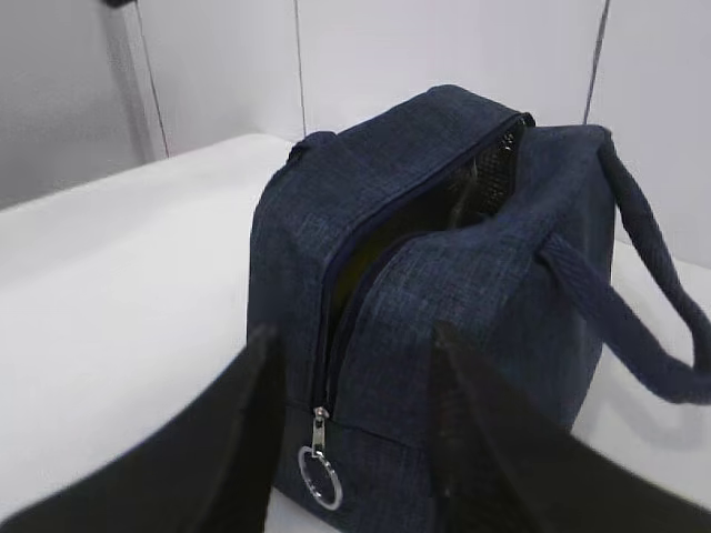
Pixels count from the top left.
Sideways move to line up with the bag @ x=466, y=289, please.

Right: 4.1 centimeters

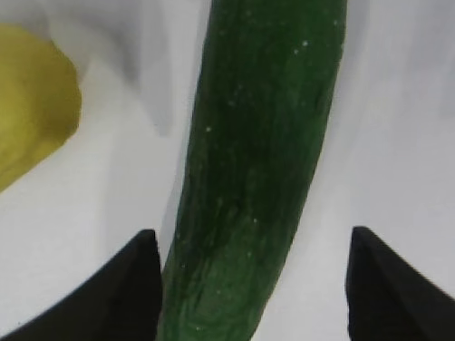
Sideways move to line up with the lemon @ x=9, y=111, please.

Left: 6.5 centimeters

